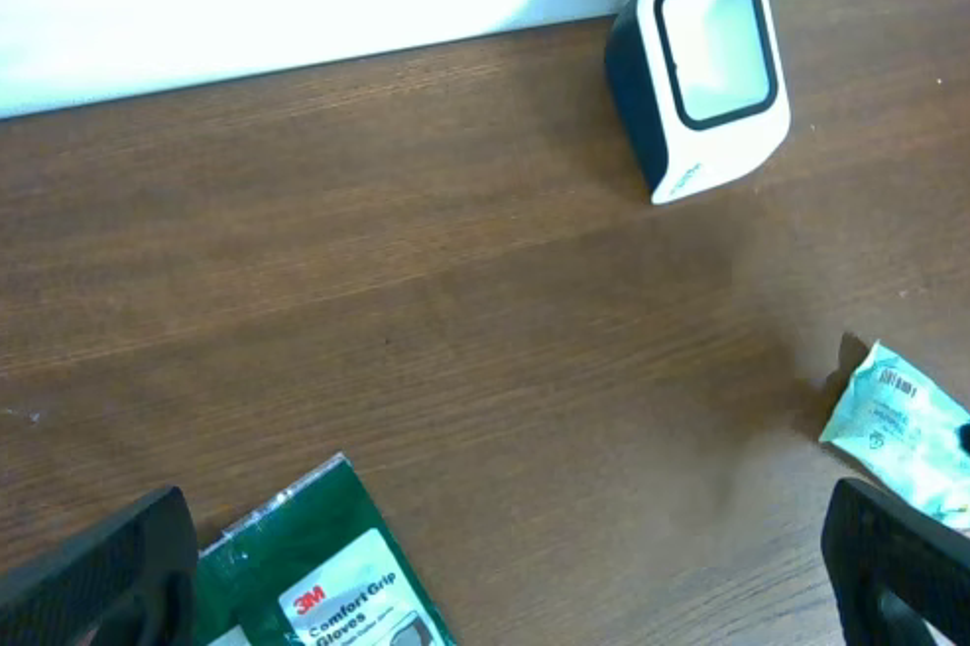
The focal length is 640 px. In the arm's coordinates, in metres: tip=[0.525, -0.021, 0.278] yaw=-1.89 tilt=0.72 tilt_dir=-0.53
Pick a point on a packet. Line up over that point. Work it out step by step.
Packet: at (894, 422)
Where the gripper would land: (420, 465)
Gap right in the picture ≈ 0.298 m
Gap up in the picture ≈ 0.029 m
Picture right, in the arm's axes = (cos(yaw), sin(yaw)) = (cos(-1.89), sin(-1.89)) = (-0.314, -0.949)
Picture up, in the arm's axes = (-sin(yaw), cos(yaw)) = (0.949, -0.314)
Move = gap right × picture right + gap up × picture up = 0.298 × (-0.314, -0.949) + 0.029 × (0.949, -0.314) = (-0.066, -0.292) m
Target = tip + move = (0.525, -0.021) + (-0.066, -0.292) = (0.459, -0.313) m
Distance to move = √((-0.066)² + (-0.292)²) = 0.299 m
Lined up before moving (within 0.02 m)? 0.299 ≥ 0.02, so no
